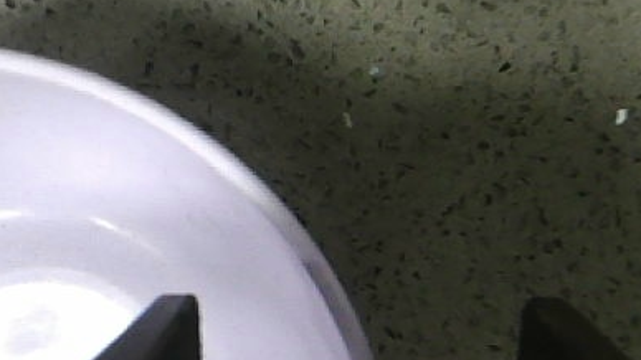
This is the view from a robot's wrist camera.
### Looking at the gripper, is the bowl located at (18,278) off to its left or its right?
Left

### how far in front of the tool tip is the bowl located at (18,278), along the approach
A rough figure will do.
4 centimetres

